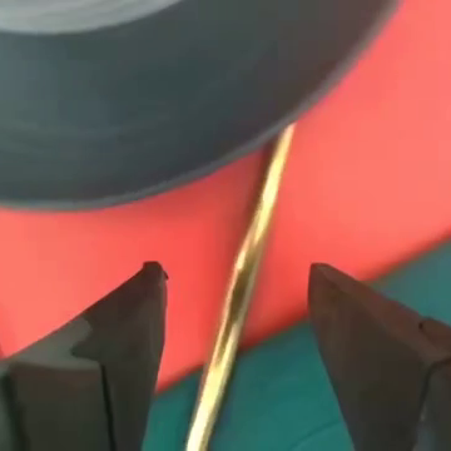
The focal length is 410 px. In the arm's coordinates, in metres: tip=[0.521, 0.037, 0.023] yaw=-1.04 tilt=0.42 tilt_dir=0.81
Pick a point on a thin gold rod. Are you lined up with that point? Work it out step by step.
Thin gold rod: pixel (249, 256)
Going straight down, the gripper lands at: (239, 285)
Offset right in the picture ≈ 0.003 m
Offset up in the picture ≈ 0.010 m
Picture right, in the arm's axes = (cos(yaw), sin(yaw)) = (cos(-1.04), sin(-1.04)) = (0.506, -0.862)
Picture up, in the arm's axes = (-sin(yaw), cos(yaw)) = (0.862, 0.506)
Move = offset right × picture right + offset up × picture up = 0.003 × (0.506, -0.862) + 0.010 × (0.862, 0.506) = (0.010, 0.002) m
New position = tip + move = (0.521, 0.037) + (0.010, 0.002) = (0.531, 0.039) m
Distance to move = √(0.010² + 0.002²) = 0.010 m
Lined up (within 0.02 m)? 0.010 < 0.02, so yes
